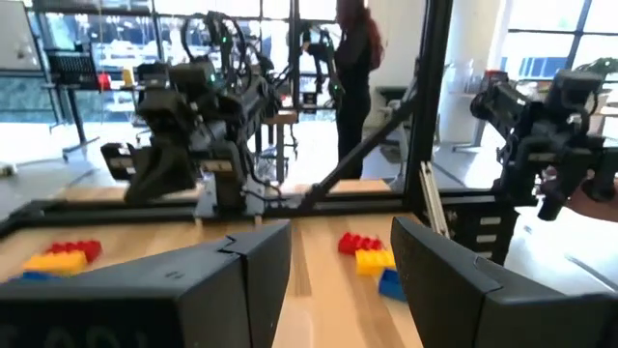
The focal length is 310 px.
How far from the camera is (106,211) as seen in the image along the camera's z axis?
1.924ft

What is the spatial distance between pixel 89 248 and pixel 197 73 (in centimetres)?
31.1

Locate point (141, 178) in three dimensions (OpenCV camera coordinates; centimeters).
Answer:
(-20.1, 0.1, 36.6)

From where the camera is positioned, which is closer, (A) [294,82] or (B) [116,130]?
(A) [294,82]

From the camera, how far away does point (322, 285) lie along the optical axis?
1.422ft

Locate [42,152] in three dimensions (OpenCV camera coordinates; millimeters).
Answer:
(-2937, -271, 3372)

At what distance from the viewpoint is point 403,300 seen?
40.6 centimetres

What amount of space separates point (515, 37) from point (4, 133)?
251.96 inches

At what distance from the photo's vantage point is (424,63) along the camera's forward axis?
0.549 metres

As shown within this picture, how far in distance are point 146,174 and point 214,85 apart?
15.4 centimetres

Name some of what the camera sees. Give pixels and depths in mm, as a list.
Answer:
- person (356,58): 2082 mm

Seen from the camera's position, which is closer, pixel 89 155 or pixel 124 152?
pixel 124 152

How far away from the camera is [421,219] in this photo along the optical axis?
62.1 cm

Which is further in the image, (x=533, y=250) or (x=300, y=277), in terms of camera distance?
(x=533, y=250)

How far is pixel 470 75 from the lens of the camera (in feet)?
12.744

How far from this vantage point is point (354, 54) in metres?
2.083

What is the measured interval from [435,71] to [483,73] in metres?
4.018

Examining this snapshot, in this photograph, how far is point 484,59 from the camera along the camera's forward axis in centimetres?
386.0
